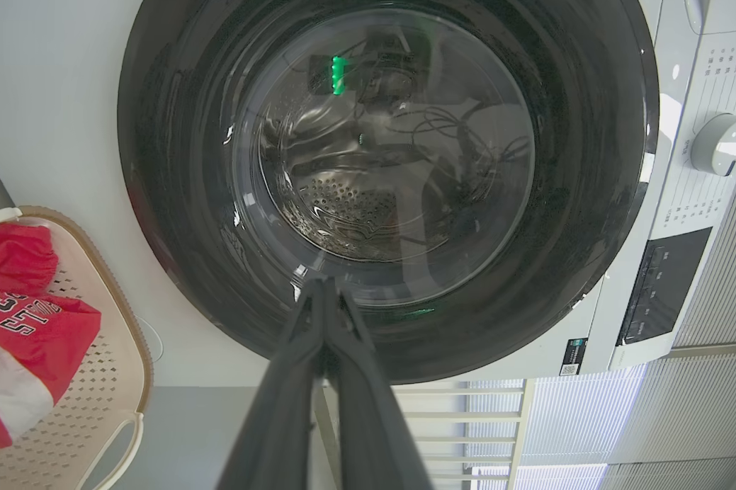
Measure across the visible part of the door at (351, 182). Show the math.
Real size ~ 44.9 cm
Edges: (126, 182), (647, 182)
Size in pixels = 647 - 126 = 521 px
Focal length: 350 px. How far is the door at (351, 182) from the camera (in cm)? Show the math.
Depth = focal length * real size / size in pixels = 350 * 44.9 / 521 = 30.2 cm
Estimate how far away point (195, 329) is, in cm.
45.0
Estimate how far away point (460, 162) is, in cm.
33.6
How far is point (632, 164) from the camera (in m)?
0.265
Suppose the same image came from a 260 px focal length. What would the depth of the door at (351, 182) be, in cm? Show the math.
Depth = focal length * real size / size in pixels = 260 * 44.9 / 521 = 22.4 cm
